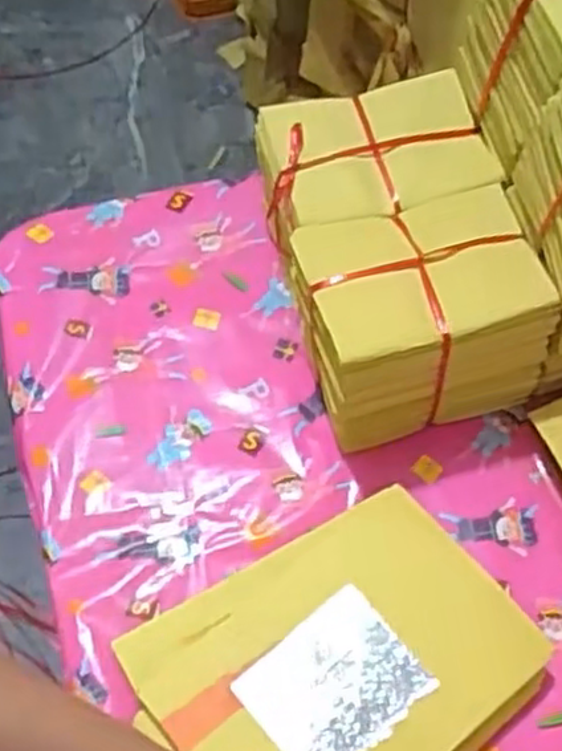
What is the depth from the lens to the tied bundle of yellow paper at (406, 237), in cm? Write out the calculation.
Edges: (363, 95), (464, 420)
Actual size across the view ≈ 27.0 cm
Apparent size = √((464 − 363)² + (420 − 95)²) = 340 px
Focal length ≈ 890 px
Distance from the camera = focal length × actual size ÷ apparent size = 890 × 27.0 ÷ 340 = 70.7 cm
